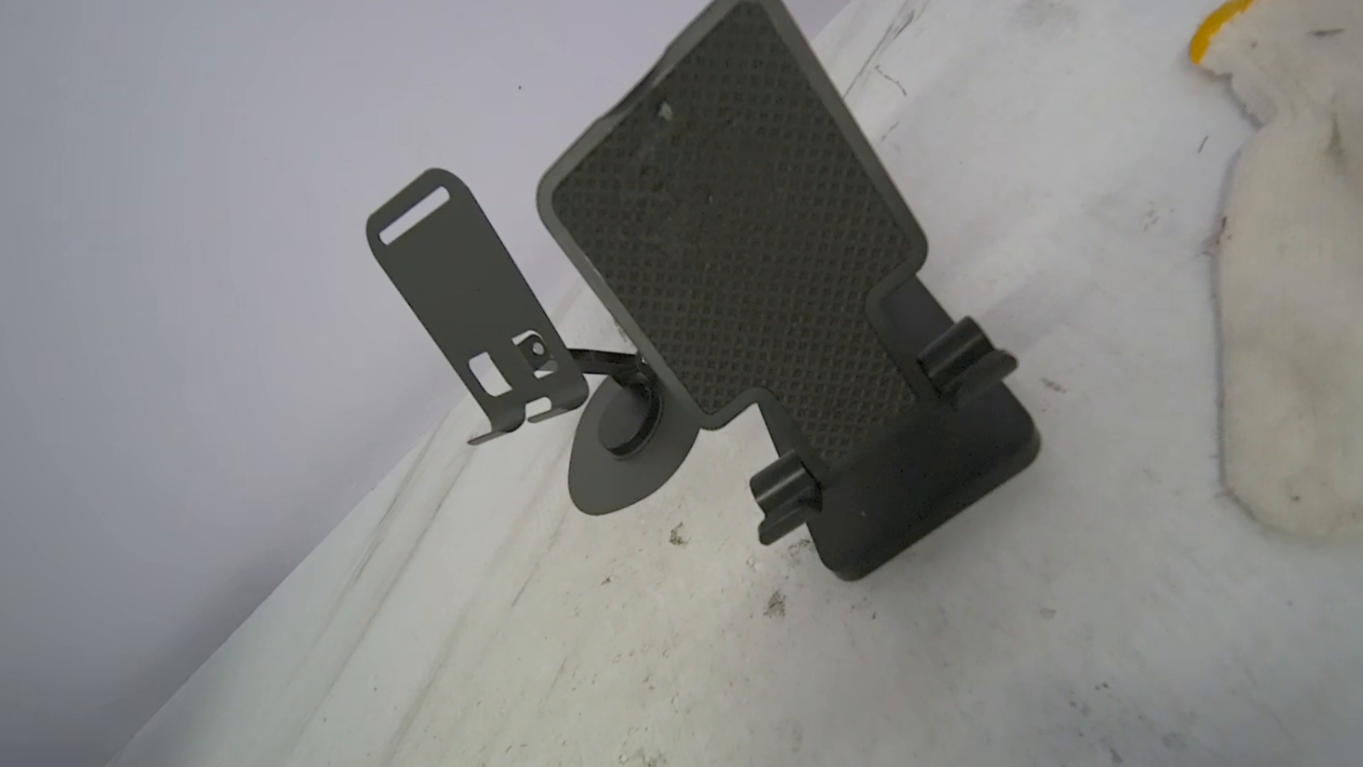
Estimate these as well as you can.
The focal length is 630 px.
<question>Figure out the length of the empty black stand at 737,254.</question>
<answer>Around 4.9 inches long.</answer>
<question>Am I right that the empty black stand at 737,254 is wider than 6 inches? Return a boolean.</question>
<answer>False</answer>
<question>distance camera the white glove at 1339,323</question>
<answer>Depth: 5.5 inches.</answer>
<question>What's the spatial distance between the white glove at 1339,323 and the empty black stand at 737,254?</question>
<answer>Roughly 5.3 inches in a straight line.</answer>
